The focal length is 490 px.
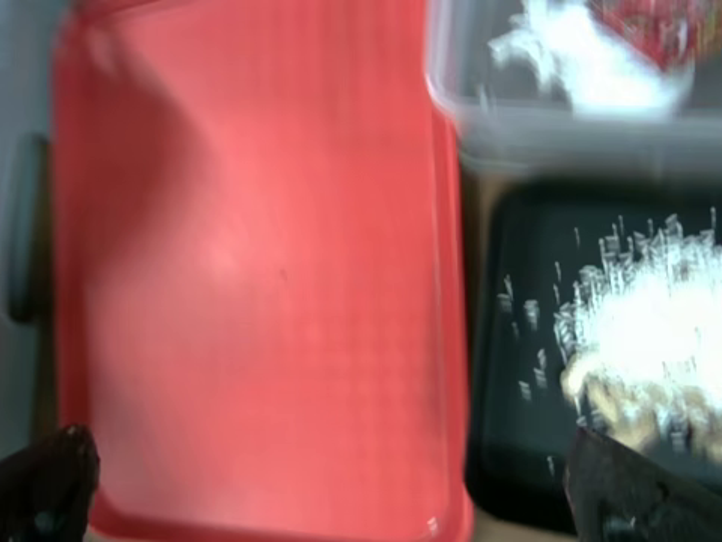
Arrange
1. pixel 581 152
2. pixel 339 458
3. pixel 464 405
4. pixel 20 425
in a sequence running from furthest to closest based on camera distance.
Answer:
pixel 20 425, pixel 339 458, pixel 464 405, pixel 581 152

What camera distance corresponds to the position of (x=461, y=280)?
11.48 inches

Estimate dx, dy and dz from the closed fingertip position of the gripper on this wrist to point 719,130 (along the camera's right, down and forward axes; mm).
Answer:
(150, -91, 109)

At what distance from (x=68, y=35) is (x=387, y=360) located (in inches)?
13.54

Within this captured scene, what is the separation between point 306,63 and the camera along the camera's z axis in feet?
1.06

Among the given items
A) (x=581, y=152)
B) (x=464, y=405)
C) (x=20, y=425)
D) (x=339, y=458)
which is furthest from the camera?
(x=20, y=425)

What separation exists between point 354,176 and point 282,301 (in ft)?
0.31

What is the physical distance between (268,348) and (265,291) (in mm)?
39

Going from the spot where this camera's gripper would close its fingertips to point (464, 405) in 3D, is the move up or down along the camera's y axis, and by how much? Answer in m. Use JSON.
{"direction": "down", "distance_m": 0.044}

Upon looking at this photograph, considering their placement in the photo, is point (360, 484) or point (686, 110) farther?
point (360, 484)

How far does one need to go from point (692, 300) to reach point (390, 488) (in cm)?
20.4

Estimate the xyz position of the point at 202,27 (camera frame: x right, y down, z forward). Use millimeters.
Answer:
(-114, -174, 340)

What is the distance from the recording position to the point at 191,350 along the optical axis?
34.2 cm

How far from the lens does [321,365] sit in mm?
321

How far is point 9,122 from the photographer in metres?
0.34

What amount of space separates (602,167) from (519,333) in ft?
0.34

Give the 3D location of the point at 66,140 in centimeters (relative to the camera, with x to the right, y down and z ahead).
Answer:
(-22.9, -10.1, 36.3)

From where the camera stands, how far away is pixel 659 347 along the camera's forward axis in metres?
0.27

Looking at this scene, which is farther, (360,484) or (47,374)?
(47,374)

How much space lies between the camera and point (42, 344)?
37.6 cm

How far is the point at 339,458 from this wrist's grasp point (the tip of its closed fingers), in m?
0.24

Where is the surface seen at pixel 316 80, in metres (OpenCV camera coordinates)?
(-0.030, -0.127, 0.323)

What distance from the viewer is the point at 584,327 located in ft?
0.94

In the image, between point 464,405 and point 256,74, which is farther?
point 256,74

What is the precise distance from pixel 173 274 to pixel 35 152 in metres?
0.15

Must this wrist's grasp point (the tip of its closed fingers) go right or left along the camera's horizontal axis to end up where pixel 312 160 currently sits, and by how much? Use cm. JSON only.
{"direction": "left", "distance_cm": 2.7}

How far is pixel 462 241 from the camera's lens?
29.9cm
